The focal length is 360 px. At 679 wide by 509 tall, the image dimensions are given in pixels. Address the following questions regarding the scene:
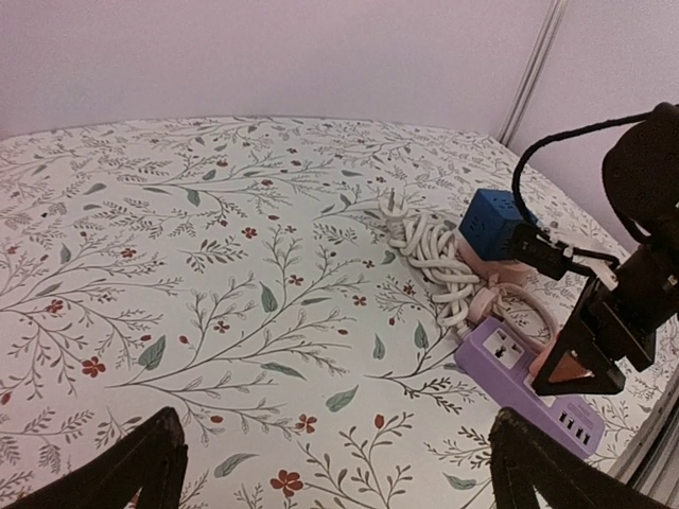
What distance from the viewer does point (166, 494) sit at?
76 mm

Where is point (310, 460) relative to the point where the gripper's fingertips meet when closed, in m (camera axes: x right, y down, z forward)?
(-0.018, 0.088, 0.121)

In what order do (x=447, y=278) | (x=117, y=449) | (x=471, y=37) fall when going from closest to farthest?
(x=117, y=449), (x=447, y=278), (x=471, y=37)

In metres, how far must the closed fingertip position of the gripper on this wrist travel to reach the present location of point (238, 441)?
0.16

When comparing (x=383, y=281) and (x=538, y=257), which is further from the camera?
(x=383, y=281)

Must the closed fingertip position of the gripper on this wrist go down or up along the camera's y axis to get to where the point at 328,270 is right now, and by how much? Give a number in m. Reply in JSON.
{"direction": "up", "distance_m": 0.031}

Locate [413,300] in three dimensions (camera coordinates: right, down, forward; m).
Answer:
(0.076, 0.051, 0.351)

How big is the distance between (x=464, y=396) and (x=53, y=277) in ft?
1.26

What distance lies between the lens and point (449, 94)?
75.4cm

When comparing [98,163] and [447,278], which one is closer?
[447,278]

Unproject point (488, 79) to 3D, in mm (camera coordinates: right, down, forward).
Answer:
(370, -414, 763)

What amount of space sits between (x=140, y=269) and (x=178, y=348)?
0.10 m

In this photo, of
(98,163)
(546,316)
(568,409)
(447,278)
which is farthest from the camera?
(98,163)

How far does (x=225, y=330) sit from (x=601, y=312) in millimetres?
277

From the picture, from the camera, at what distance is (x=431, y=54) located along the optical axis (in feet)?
2.18

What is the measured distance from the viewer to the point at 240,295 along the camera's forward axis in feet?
1.01

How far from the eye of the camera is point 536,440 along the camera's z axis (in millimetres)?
71

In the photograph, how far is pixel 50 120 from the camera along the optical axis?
44.6 cm

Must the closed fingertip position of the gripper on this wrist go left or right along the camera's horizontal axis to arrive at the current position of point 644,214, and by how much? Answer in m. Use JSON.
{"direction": "right", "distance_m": 0.155}

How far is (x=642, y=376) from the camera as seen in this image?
32.7cm

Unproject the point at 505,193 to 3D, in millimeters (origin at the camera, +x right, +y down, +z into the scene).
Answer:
(198, -65, 391)

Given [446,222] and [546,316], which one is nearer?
[546,316]

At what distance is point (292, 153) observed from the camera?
1.741 feet

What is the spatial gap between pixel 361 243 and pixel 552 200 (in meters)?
0.50

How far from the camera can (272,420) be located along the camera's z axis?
23.0 centimetres

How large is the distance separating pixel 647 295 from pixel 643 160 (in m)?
0.10

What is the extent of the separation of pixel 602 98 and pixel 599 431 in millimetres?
758
